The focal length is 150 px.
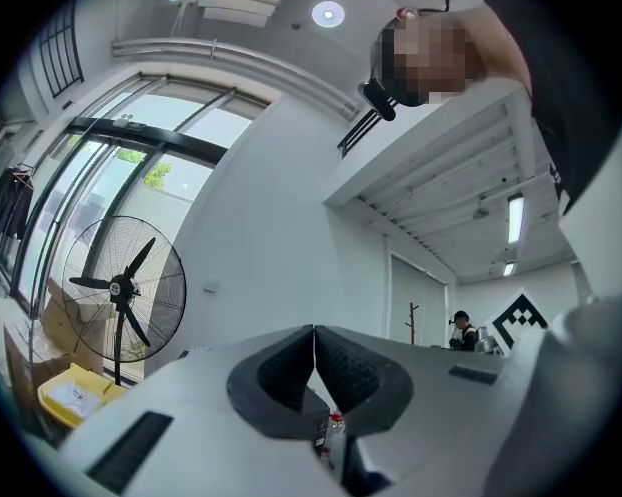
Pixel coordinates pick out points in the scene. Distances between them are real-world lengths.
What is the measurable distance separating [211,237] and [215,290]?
469mm

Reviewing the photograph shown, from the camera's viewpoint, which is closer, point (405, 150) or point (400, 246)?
point (405, 150)

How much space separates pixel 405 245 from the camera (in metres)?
2.84

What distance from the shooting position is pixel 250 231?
140.8 centimetres

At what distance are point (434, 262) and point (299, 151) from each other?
4360 millimetres

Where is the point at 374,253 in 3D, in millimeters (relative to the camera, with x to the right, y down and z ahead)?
(1000, 79, 2265)

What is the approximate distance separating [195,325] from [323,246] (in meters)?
1.51

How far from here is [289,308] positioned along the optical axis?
4.622 feet

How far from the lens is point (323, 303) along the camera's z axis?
5.275 ft

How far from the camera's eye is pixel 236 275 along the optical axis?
1.25 metres

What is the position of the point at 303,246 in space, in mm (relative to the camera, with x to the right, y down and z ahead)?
(-83, -22, 1660)

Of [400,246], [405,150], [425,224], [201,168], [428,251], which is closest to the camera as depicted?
[405,150]

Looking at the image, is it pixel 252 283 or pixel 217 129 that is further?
pixel 217 129

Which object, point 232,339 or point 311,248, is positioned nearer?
point 232,339

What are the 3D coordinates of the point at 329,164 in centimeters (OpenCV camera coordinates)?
(29.9, -137.7, 226.8)

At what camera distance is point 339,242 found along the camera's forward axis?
1.94m

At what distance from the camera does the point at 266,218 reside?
152.3 centimetres

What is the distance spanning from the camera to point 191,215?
45.54 inches

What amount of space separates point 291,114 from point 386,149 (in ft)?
7.22

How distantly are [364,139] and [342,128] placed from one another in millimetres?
2195

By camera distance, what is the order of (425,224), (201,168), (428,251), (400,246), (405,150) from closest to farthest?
1. (405,150)
2. (201,168)
3. (425,224)
4. (400,246)
5. (428,251)

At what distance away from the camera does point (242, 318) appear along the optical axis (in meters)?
1.18

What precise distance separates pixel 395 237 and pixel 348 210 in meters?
1.22
